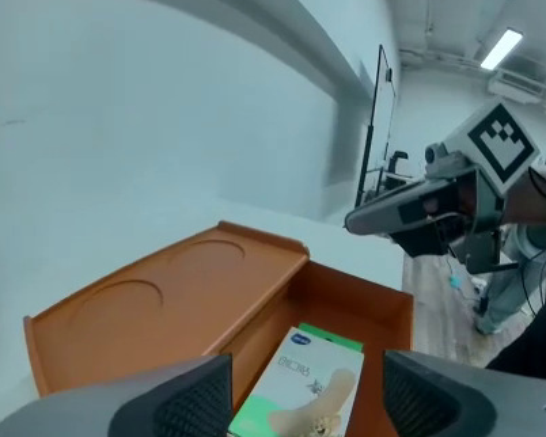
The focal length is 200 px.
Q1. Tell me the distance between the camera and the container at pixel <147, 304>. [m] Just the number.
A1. 0.158

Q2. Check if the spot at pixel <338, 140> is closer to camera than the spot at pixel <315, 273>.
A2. No.

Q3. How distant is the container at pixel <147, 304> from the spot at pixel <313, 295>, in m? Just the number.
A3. 0.197

